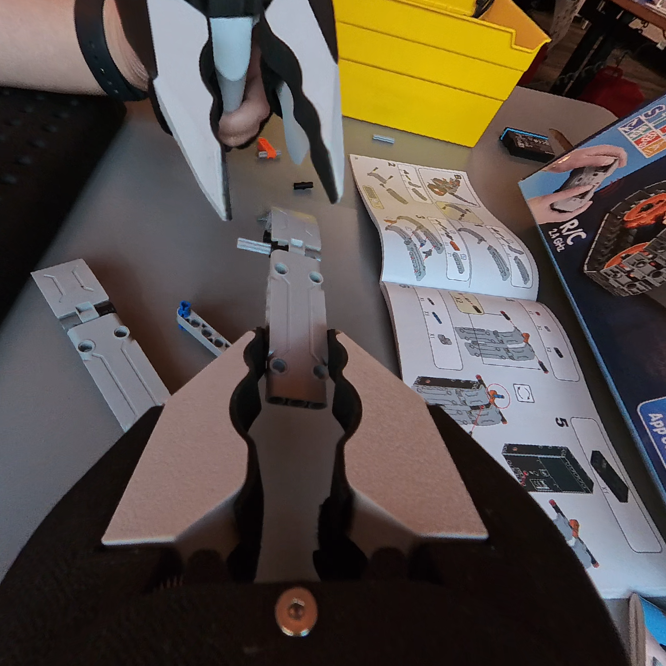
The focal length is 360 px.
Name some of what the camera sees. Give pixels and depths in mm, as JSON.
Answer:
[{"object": "blue toy box", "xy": [637, 260], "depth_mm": 229}, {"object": "open instruction booklet", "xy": [476, 329], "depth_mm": 241}, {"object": "yellow bin", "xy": [430, 62], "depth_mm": 379}, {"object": "grey hinged panel", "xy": [295, 306], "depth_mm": 145}, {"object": "blue pin", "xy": [185, 310], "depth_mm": 186}, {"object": "short grey axle", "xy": [252, 245], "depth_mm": 171}]

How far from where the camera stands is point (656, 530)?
0.188 meters

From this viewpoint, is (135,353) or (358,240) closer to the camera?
(135,353)

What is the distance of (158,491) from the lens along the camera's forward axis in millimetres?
66

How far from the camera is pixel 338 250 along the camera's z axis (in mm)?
272

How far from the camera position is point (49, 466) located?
0.441 ft

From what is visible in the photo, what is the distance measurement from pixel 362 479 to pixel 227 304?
6.46 inches

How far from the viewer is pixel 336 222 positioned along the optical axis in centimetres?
29.3

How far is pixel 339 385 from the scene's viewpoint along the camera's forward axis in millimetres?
107

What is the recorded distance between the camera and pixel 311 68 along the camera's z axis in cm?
18.0

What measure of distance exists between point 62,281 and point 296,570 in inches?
6.76

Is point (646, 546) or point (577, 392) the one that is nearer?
point (646, 546)

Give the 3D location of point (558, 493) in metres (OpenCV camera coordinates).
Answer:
(0.114, 0.083, 0.187)

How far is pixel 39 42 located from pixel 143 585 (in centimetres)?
33.9

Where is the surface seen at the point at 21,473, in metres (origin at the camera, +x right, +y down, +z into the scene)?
(-0.127, 0.057, 0.130)

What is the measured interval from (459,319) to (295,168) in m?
0.201

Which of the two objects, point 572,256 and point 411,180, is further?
point 411,180

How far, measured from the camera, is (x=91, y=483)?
0.067 metres
